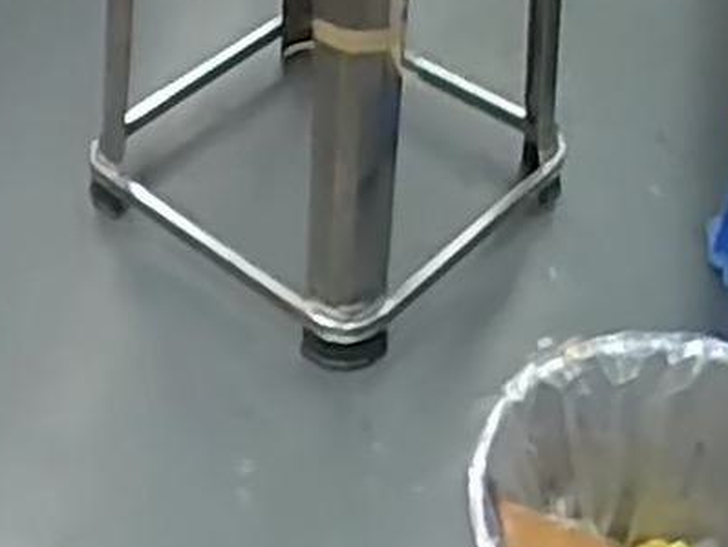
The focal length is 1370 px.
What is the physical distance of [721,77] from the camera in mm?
1726

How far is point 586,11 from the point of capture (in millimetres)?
1901

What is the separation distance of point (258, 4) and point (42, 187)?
17.39 inches

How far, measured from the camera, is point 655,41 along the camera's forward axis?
71.93 inches

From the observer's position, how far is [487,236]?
1.37m

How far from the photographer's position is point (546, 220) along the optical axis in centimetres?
146.2

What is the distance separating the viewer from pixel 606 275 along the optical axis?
4.802 ft

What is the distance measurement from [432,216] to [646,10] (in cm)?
64.9

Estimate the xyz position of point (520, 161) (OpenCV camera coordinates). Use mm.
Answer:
(168, -121, 1490)

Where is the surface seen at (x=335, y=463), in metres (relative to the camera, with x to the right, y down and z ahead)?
(-0.024, 0.158, 1.163)

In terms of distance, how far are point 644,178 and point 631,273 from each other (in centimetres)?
13.3

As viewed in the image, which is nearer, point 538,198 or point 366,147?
point 366,147

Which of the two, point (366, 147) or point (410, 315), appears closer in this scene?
point (366, 147)

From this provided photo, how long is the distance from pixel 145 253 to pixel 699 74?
0.79 m

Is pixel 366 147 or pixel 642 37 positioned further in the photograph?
pixel 642 37

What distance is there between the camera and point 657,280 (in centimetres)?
149.7

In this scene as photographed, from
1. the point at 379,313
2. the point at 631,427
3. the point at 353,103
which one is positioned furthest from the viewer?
the point at 379,313

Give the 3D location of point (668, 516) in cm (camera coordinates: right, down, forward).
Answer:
(22.9, 18.2, 106.9)

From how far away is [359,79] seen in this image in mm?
1121

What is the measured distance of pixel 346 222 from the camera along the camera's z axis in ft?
4.07

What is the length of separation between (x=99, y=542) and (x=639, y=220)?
68.9 cm

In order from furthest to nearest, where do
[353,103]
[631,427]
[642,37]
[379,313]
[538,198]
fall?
[642,37] > [538,198] > [379,313] > [353,103] > [631,427]

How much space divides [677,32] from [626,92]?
20.2 centimetres
